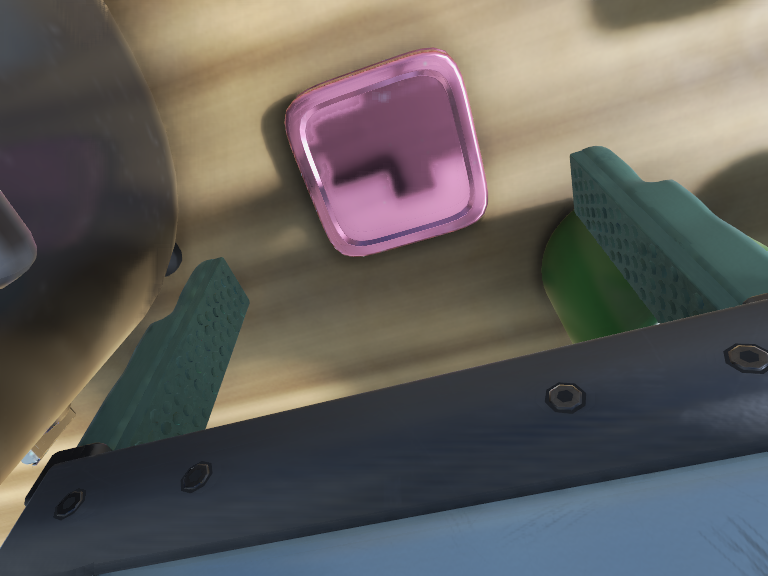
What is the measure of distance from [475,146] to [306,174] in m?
0.073

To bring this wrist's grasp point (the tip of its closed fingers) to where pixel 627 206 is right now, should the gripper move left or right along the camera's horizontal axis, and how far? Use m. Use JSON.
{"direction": "right", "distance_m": 0.052}

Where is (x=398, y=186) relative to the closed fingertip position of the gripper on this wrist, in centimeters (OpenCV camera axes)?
(0.3, -2.7, 5.7)

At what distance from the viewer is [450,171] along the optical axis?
205 millimetres

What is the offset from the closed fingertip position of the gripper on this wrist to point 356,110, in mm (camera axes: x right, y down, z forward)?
(-15, -55, 42)

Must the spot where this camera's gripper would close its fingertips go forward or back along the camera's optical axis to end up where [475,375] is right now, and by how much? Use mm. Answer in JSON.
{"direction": "back", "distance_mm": 87}

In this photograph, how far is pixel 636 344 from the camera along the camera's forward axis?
2.39 inches

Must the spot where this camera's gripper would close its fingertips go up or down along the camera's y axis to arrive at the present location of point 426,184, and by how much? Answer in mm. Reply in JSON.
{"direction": "up", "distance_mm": 28}

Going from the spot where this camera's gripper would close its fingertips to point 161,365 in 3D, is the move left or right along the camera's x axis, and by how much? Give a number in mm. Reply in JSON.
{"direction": "left", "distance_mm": 57}

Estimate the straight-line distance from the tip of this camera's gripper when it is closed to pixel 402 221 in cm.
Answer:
6.7

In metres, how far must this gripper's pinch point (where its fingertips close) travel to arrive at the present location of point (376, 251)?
0.072

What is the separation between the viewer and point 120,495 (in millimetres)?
68

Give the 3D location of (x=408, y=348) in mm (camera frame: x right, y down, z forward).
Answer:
(14, 35, 272)

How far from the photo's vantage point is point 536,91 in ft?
0.673

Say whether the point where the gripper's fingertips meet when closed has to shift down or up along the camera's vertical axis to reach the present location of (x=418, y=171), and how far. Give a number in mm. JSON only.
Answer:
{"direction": "up", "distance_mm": 33}

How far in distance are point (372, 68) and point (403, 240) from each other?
7.4 cm

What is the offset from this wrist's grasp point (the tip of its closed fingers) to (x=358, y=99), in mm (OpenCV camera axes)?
(-14, -59, 40)

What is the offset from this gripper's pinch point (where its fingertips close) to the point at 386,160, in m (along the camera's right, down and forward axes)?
(-0.002, -0.037, 0.052)

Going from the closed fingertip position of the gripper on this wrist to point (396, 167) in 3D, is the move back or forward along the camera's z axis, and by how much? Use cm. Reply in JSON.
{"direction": "forward", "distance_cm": 5.3}

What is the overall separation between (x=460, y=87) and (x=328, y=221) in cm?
7.9
